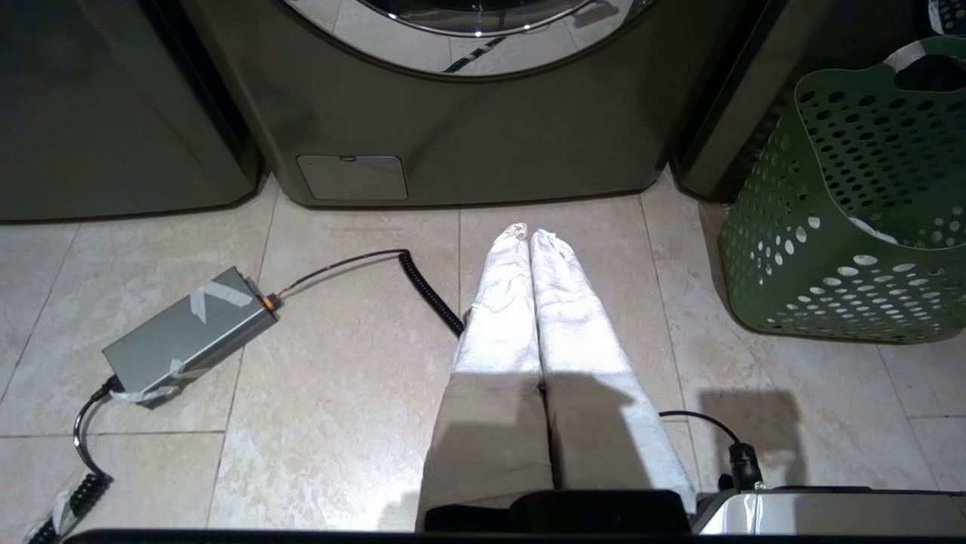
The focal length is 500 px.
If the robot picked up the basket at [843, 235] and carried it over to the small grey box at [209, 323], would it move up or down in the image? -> down
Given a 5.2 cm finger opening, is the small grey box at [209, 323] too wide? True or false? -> true
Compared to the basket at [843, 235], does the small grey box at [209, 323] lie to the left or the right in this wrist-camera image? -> left
